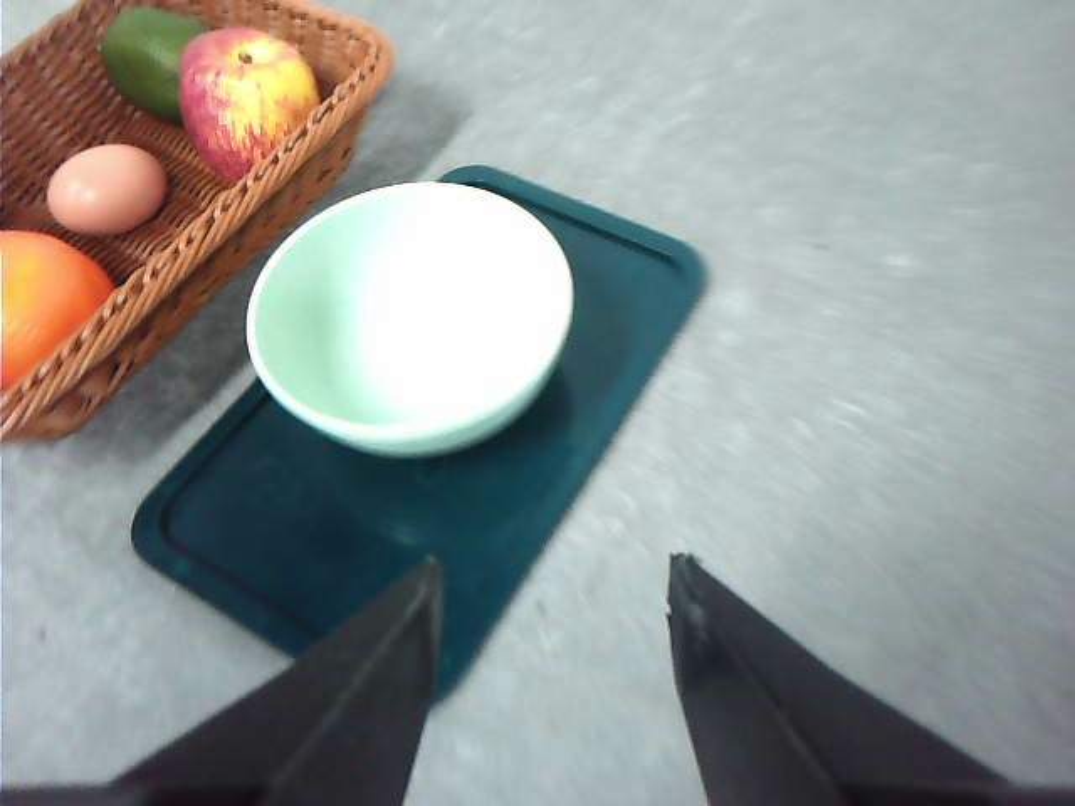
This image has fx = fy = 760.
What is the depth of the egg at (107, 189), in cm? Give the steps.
Physical size ≈ 4.5 cm
Endpoints: (107, 145), (107, 234)
Apparent size = 234 - 145 = 89 px
Distance from the camera = focal length · physical size / apparent size = 760 · 4.5 / 89 = 38.4 cm
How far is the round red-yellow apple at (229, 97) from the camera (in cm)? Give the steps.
Physical size ≈ 6.9 cm
Endpoints: (190, 137), (285, 42)
Apparent size = √((285 - 190)² + (137 - 42)²) = 134 px
Distance from the camera = focal length · physical size / apparent size = 760 · 6.9 / 134 = 39.1 cm
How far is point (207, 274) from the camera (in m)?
0.380
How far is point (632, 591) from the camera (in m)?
0.313
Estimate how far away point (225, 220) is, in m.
0.348
